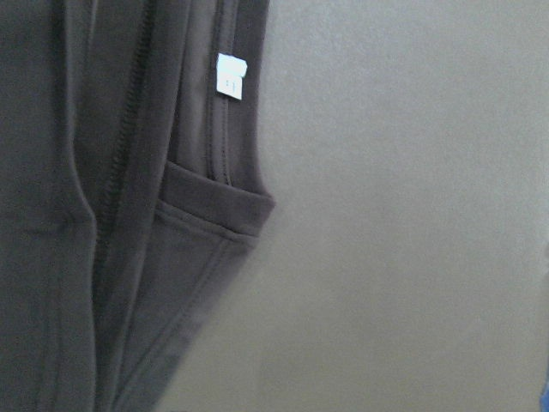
<question>Can you tell how far the spot at pixel (411, 115) is from the camera? (Unit: inches) Number only.</question>
<answer>8.0</answer>
<question>Tell me how far into the scene the spot at pixel (407, 248) sits, measured from the camera. (Unit: inches) Number only.</question>
<answer>7.7</answer>
<question>Give me the depth of the spot at pixel (472, 245). (Unit: inches) Number only.</question>
<answer>8.0</answer>
<question>Give me the depth of the spot at pixel (195, 32). (Unit: inches) Number only.</question>
<answer>7.1</answer>
<question>Work out how far the spot at pixel (177, 354) is from the camera's viewpoint. (Unit: inches) Number only.</question>
<answer>6.5</answer>
<question>i need the depth for the spot at pixel (343, 21)
(Unit: inches) Number only.</question>
<answer>7.9</answer>
